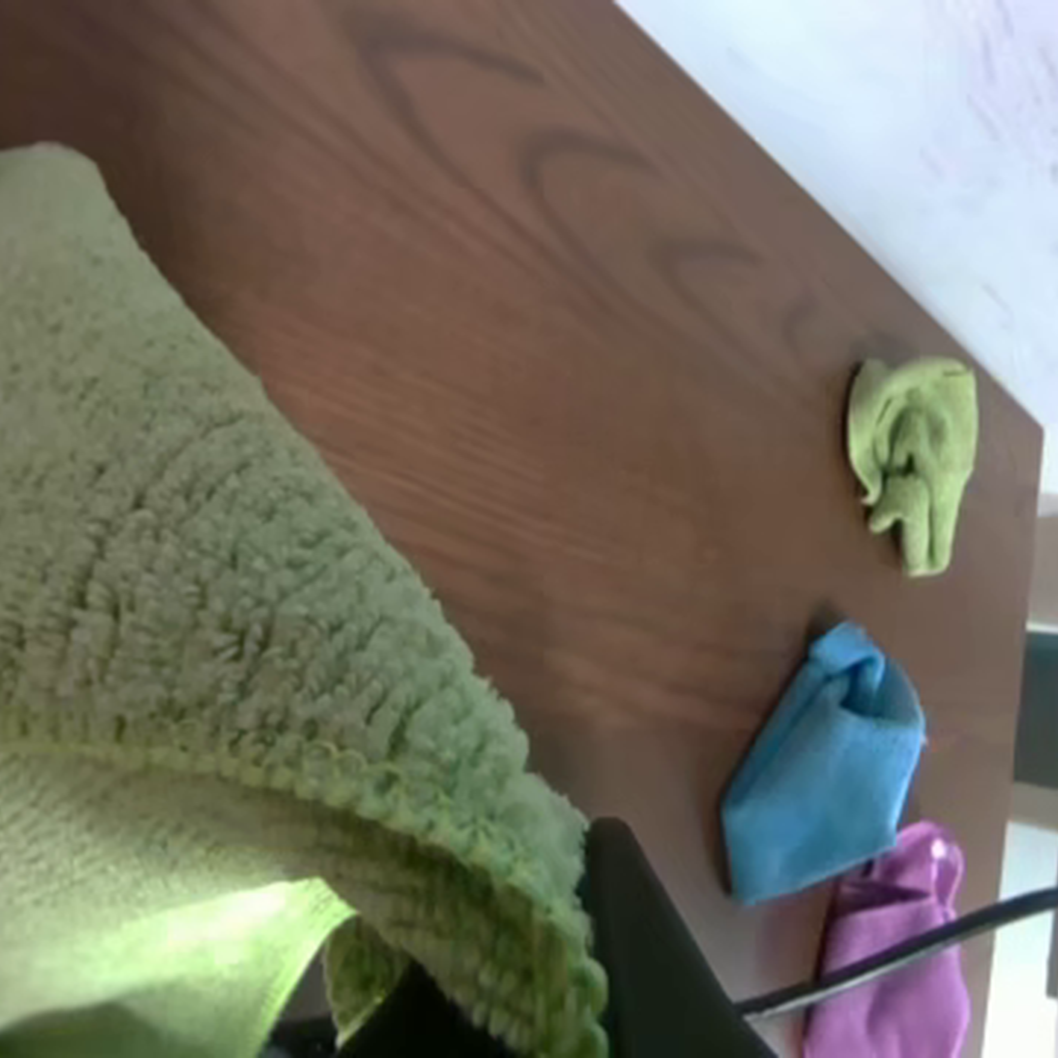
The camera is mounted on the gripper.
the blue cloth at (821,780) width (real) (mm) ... 94
